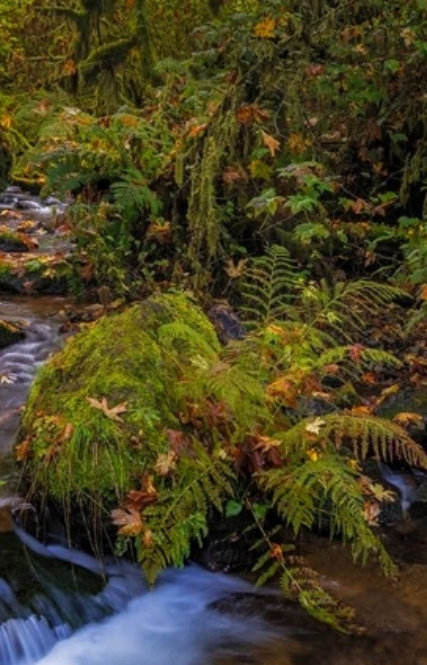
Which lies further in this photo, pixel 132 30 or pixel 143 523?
pixel 132 30

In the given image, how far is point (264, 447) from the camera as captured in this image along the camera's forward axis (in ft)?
15.7

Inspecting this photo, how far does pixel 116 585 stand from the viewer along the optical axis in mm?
4828

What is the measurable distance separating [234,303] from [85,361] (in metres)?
2.38

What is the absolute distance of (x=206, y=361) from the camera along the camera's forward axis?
5.08 m

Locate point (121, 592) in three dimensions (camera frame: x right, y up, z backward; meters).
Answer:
(-0.54, -1.54, -4.82)

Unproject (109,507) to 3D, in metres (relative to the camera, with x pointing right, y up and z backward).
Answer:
(-0.59, -1.00, -4.65)

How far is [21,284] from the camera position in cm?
931

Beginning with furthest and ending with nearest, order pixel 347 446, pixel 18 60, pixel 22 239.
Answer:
pixel 18 60 → pixel 22 239 → pixel 347 446

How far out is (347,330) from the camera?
272 inches

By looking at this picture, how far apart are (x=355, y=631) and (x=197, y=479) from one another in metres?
1.20

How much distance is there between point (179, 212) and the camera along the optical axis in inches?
304

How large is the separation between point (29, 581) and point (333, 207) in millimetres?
4356

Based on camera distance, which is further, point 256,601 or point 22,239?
point 22,239

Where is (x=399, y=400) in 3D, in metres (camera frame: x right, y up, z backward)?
(1.43, -0.52, -6.15)

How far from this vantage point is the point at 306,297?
5.95 m

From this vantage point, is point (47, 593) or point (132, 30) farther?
point (132, 30)

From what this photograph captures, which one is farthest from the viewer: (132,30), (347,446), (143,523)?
(132,30)

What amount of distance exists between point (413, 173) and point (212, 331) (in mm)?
2551

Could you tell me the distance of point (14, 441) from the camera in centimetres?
561

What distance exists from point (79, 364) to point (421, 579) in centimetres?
251

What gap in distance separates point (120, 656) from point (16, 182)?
11.8m

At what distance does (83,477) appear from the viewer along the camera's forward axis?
4.65 metres
